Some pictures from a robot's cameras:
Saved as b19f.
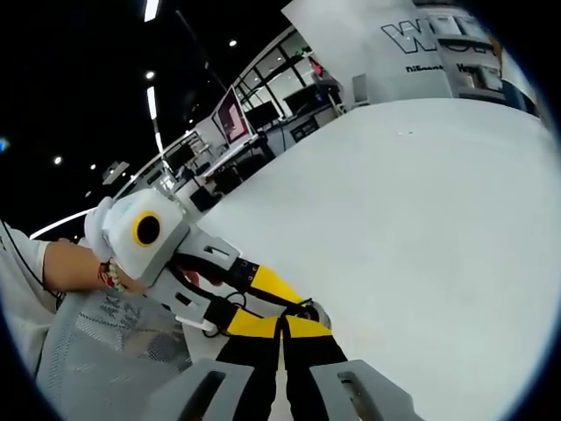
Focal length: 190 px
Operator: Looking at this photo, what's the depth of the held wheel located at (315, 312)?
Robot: The estimated depth of the held wheel located at (315, 312) from the camera is 131 mm.
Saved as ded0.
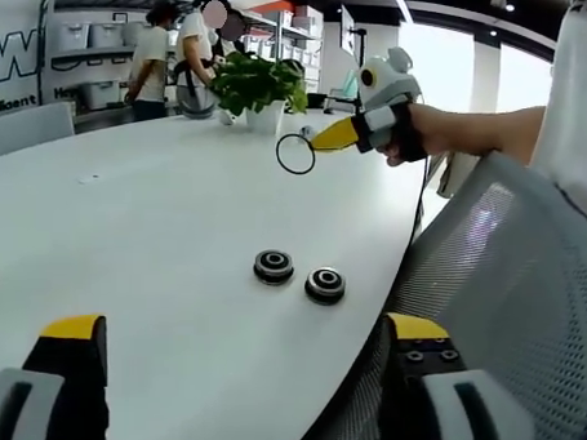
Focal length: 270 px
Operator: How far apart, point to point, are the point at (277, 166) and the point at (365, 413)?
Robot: The point at (365, 413) lies at a distance from the point at (277, 166) of about 565 mm.
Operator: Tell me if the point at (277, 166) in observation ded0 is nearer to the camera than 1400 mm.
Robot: yes
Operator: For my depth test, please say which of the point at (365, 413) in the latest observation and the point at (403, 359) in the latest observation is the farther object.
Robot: Of the point at (365, 413) in the latest observation and the point at (403, 359) in the latest observation, the camera is farther from the point at (365, 413) in the latest observation.
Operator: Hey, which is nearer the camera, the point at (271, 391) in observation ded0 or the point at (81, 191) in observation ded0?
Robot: In the comparison between the point at (271, 391) in observation ded0 and the point at (81, 191) in observation ded0, the closer to the camera is the point at (271, 391) in observation ded0.
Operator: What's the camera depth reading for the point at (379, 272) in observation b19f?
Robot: The point at (379, 272) in observation b19f is at a depth of 148 mm.
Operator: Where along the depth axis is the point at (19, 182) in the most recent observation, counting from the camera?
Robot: In camera coordinates, the point at (19, 182) in the most recent observation has a depth of 399 mm.
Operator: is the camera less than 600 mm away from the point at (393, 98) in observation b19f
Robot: no
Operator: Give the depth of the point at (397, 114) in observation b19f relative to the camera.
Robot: Judging by eye, the point at (397, 114) in observation b19f is 476 mm from the camera.
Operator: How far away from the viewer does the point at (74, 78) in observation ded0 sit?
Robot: The camera sees the point at (74, 78) in observation ded0 at a depth of 1684 mm.
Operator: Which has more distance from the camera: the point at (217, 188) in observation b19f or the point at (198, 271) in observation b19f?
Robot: For the point at (198, 271) in observation b19f versus the point at (217, 188) in observation b19f, the deeper object is the point at (217, 188) in observation b19f.
